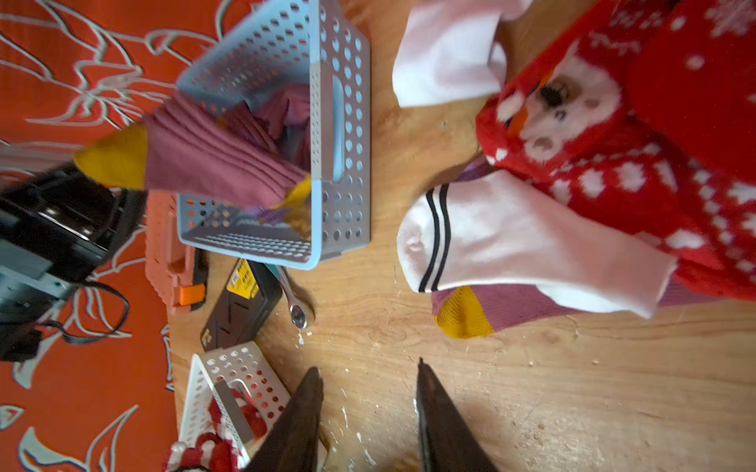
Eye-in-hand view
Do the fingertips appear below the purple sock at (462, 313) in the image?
Yes
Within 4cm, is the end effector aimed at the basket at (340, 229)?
Yes
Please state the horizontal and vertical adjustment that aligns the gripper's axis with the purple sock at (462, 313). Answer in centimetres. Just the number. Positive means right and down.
(+7.2, +6.0)
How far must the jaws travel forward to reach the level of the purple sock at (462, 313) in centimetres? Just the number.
9.7
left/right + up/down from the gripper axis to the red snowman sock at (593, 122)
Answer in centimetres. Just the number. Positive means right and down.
(+11.2, -7.4)
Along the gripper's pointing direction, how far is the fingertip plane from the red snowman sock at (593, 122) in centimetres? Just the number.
8.0
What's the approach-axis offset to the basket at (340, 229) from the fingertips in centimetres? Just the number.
13.9
